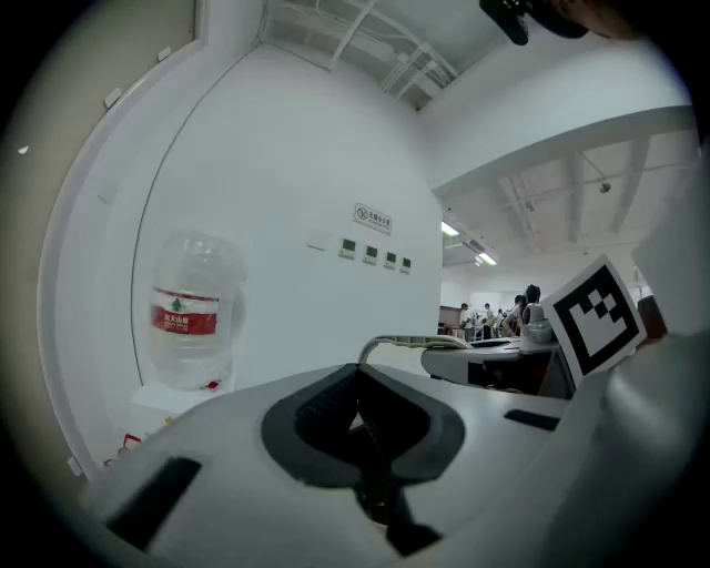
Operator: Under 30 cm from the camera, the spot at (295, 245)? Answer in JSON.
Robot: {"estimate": false}
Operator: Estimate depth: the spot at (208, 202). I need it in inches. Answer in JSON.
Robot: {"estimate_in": 20.4}
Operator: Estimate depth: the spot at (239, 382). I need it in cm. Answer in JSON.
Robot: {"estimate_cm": 54.5}
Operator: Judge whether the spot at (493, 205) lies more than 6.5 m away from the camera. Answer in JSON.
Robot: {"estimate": false}
